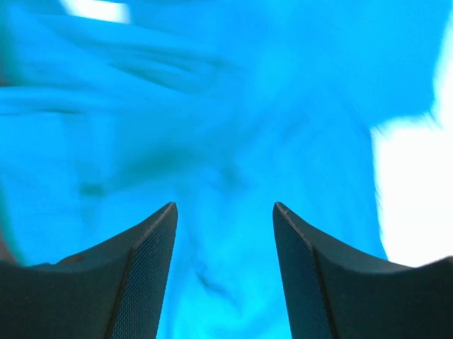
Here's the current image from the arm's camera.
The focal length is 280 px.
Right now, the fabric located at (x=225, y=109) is 6.3 inches from the gripper tips.
